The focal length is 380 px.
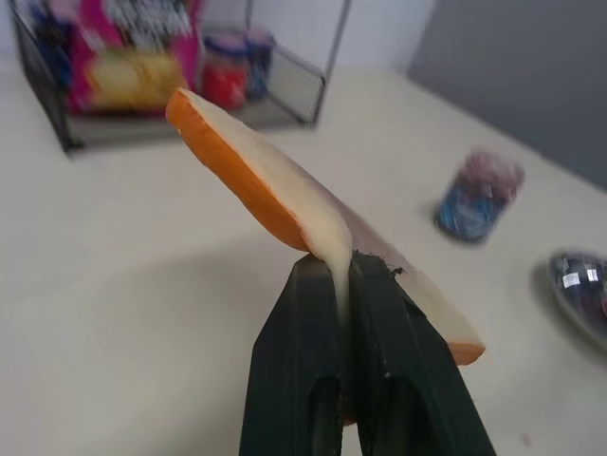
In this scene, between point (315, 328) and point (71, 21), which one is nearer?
point (315, 328)

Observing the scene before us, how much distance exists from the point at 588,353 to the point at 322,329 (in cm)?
33.9

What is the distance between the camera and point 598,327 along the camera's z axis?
322 mm

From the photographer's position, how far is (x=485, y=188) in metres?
0.34

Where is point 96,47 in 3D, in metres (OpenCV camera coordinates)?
(-0.187, -0.169, 0.337)

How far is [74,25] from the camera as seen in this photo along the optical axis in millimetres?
343

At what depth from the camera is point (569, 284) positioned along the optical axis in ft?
1.16

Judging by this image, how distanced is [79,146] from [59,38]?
11.0 centimetres

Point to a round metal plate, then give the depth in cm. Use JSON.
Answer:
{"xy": [580, 294], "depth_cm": 35.0}

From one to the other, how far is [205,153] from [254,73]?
0.43 meters

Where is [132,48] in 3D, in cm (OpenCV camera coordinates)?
(-15.4, -16.7, 33.7)

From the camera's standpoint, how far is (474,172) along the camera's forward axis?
345 millimetres

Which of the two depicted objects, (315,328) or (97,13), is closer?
(315,328)

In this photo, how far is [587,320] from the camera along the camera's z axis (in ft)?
1.07

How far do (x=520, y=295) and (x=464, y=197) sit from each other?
0.10m

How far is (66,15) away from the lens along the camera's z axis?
13.59 inches

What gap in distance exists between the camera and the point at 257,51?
0.47 meters

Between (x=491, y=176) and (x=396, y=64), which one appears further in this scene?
(x=396, y=64)
